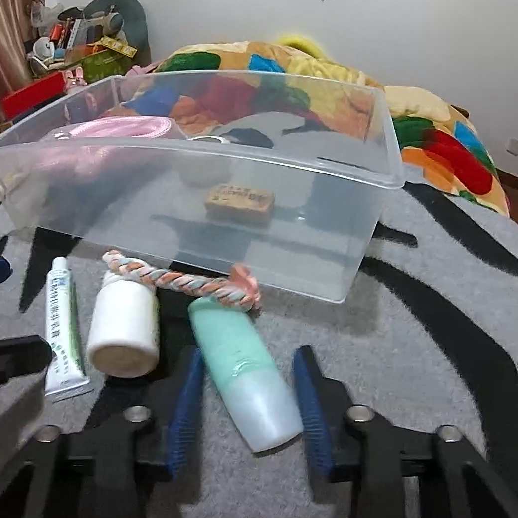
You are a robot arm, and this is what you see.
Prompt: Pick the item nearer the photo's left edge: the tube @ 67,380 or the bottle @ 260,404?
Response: the tube

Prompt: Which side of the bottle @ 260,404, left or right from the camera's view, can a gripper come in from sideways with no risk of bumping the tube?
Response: right

